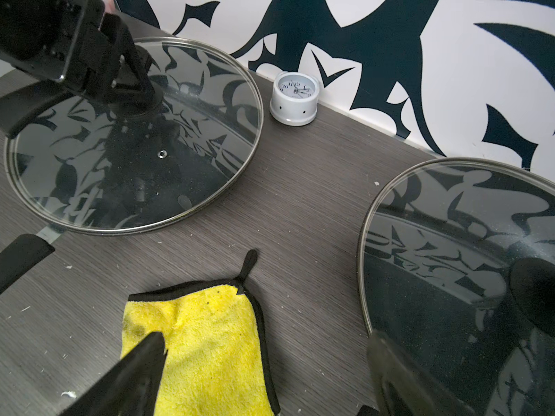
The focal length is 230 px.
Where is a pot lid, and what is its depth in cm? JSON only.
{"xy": [104, 174], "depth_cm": 26.5}
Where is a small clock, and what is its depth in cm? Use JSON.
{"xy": [294, 100], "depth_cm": 38.2}
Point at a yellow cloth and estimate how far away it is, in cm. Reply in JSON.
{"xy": [213, 382], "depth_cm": 22.5}
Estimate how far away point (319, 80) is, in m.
0.450
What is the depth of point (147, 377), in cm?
8.0
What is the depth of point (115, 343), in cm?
26.7
